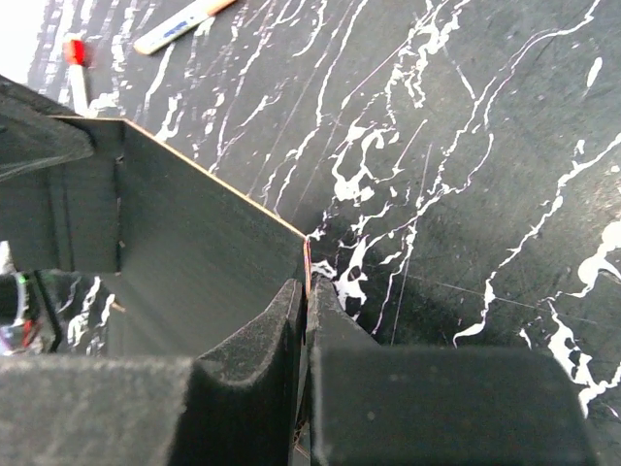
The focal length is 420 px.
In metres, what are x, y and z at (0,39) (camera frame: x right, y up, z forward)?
(-0.423, 0.265, 0.590)

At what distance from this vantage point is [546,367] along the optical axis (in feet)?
0.11

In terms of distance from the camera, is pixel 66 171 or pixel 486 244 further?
pixel 66 171

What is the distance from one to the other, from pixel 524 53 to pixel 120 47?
0.38 metres

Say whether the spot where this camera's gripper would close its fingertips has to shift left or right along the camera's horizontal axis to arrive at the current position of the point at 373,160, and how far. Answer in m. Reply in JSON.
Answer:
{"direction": "right", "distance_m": 0.034}

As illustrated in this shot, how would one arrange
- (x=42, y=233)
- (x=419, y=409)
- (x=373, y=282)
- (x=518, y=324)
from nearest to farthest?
(x=419, y=409), (x=518, y=324), (x=373, y=282), (x=42, y=233)

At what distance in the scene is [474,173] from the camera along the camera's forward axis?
0.18m

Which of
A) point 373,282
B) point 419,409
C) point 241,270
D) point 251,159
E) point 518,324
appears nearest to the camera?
point 419,409

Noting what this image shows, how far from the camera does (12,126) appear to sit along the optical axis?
186mm

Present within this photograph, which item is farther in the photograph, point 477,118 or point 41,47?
point 41,47

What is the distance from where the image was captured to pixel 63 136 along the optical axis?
19.8cm

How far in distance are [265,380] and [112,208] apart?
20.5 centimetres

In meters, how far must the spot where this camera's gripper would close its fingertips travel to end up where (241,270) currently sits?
0.05

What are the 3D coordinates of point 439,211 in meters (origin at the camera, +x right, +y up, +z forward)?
(0.059, 0.010, 0.189)

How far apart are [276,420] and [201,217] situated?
0.14 meters

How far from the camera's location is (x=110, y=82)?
419 mm

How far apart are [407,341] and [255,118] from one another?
0.17 meters

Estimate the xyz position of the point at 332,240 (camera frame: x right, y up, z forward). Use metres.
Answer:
(0.012, -0.004, 0.227)

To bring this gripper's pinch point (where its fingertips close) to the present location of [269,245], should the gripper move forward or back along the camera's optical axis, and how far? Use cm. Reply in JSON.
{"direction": "forward", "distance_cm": 2.5}

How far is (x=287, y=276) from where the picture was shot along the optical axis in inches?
6.71

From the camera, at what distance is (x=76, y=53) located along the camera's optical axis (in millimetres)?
460

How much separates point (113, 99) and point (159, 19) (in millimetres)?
94

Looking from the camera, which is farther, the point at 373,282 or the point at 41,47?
the point at 41,47

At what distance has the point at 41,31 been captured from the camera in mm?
565

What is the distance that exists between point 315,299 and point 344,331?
27 millimetres

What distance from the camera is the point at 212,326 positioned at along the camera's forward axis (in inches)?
8.26

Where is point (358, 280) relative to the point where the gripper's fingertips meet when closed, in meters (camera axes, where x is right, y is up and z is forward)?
(0.026, -0.005, 0.066)
